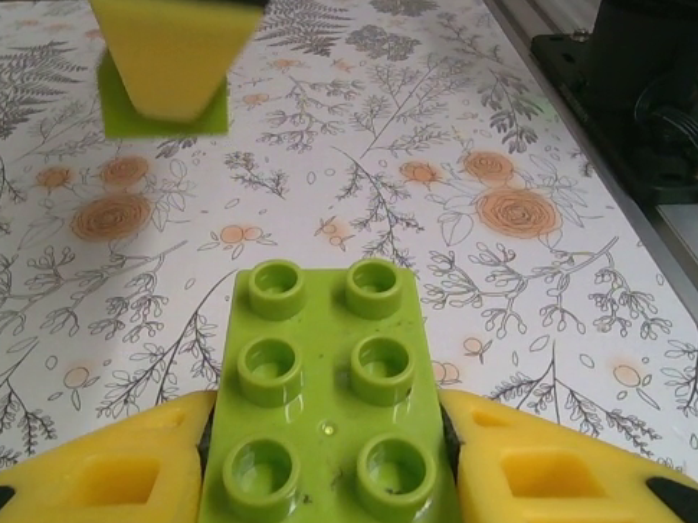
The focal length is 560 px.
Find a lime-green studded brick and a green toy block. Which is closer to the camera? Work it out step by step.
Lime-green studded brick: pixel (330, 467), depth ≈ 6.9 cm
Green toy block: pixel (121, 121), depth ≈ 14.3 cm
Depths: 6.9 < 14.3
Answer: lime-green studded brick
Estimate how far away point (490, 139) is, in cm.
33.0
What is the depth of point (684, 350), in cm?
21.0
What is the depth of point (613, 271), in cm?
24.3
